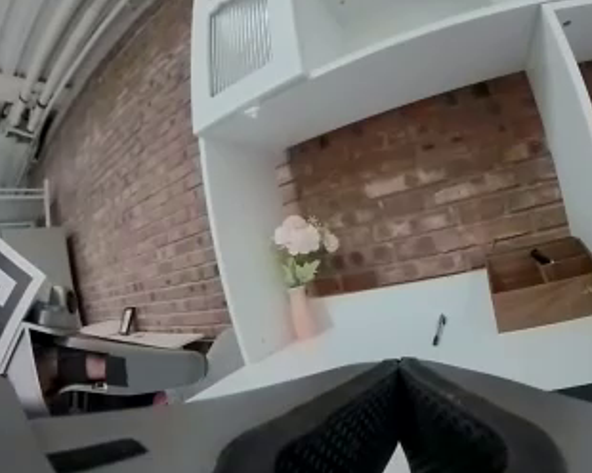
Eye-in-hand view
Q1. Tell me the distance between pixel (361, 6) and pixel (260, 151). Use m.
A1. 0.484 m

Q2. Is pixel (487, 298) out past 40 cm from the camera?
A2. Yes

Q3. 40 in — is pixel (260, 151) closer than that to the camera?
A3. Yes

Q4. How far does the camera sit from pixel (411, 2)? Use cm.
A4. 56.7 cm

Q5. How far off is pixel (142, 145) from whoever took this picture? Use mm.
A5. 1426 mm

